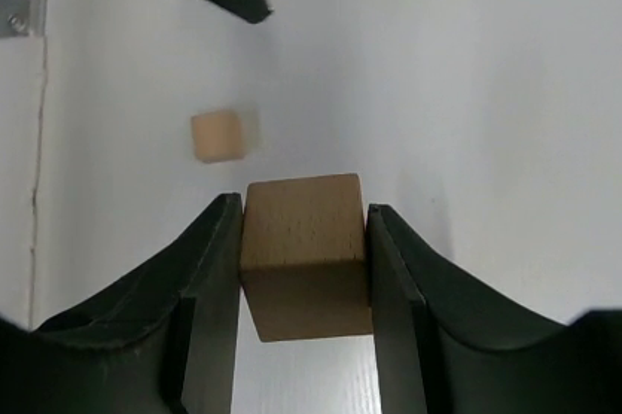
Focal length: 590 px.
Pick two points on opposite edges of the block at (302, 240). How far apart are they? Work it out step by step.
Actual span ≈ 4.0 cm
Endpoints: (298, 179), (309, 338)
Span in pixels = √((309 − 298)² + (338 − 179)²) = 159 px
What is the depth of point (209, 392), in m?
0.095
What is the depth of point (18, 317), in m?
0.404
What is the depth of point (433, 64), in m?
0.424
